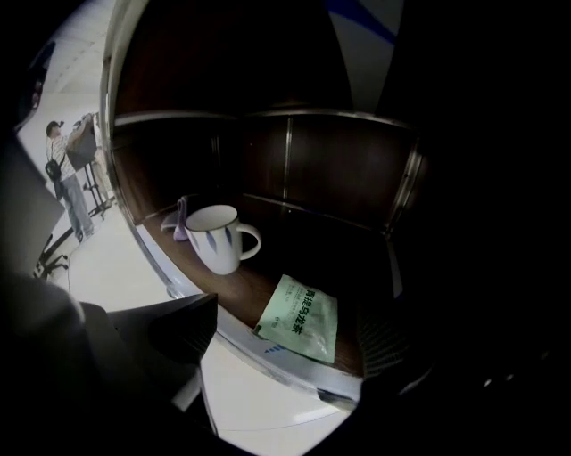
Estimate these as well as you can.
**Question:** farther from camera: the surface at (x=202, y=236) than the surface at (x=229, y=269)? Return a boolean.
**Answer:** False

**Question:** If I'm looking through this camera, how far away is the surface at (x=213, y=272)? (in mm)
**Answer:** About 230 millimeters from the camera.

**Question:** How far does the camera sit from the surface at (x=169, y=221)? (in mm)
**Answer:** Looks like 305 millimeters.

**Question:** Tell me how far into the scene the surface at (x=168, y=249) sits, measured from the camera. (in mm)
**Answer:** 258 millimeters or so.

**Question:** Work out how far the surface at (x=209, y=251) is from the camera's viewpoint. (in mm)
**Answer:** Maybe 193 millimeters.

